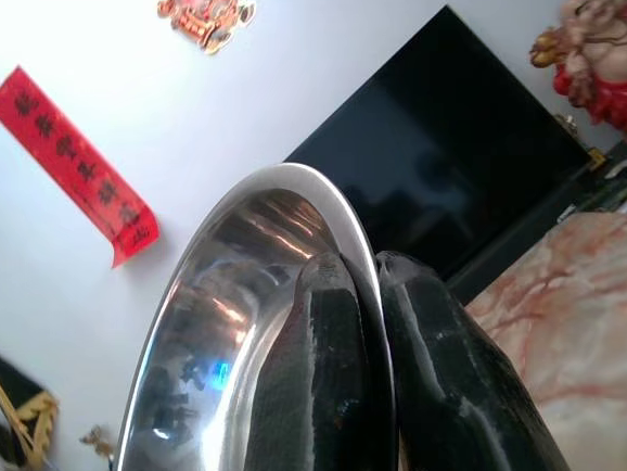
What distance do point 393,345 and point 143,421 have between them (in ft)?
0.543

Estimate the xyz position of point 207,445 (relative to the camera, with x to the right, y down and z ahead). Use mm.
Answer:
(-47, 93, 193)

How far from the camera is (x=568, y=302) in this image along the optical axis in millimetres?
529

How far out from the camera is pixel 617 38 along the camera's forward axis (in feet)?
3.449

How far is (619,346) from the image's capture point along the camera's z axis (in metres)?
0.403

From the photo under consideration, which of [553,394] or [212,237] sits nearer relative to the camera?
[212,237]

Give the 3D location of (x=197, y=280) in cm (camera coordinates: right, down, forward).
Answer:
(-5.5, 2.2, 20.9)

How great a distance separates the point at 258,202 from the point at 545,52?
128.2 centimetres

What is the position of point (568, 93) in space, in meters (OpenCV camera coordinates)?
(0.666, -0.369, 1.133)

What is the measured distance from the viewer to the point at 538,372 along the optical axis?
46.7 centimetres

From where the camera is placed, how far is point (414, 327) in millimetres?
68

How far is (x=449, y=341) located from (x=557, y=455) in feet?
0.068

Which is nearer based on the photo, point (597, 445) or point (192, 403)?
point (192, 403)

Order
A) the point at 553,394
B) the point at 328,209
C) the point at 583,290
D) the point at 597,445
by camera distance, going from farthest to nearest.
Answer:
the point at 583,290 → the point at 553,394 → the point at 597,445 → the point at 328,209

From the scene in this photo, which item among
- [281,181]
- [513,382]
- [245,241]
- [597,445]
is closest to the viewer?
[513,382]

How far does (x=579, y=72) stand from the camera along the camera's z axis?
1084 mm

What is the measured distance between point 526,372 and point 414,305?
487mm

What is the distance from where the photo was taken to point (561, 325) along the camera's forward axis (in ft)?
1.654

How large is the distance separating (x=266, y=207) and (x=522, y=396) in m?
0.120

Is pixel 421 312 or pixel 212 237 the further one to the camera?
pixel 212 237

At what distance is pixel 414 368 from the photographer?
6.4 cm

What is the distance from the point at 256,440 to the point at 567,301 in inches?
22.58

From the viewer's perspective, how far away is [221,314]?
207 mm
